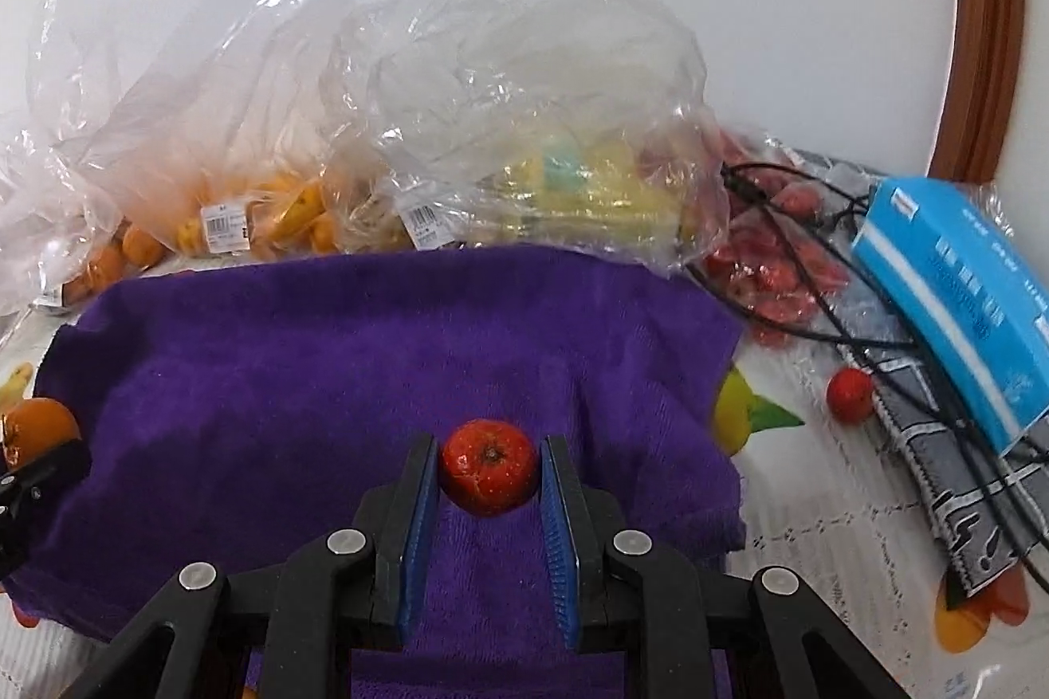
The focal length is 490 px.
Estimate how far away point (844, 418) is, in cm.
18.5
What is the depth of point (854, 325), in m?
0.200
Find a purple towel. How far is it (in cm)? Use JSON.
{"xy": [238, 406], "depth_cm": 22.7}
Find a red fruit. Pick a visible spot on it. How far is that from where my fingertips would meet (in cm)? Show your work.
Where the fingertips would meet: at (493, 460), depth: about 12.9 cm
Red fruit: at (490, 460), depth: about 11.0 cm
Forward = object depth - fingertip depth = 11.0 - 12.9 = -1.9 cm
Right of the fingertips: about -0.1 cm
Down from the fingertips: about -0.5 cm
Distance = sqrt(forward^2 + right^2 + down^2) = sqrt((-1.9)^2 + (-0.1)^2 + (-0.5)^2) = 2.0 cm
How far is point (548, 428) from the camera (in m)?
0.199
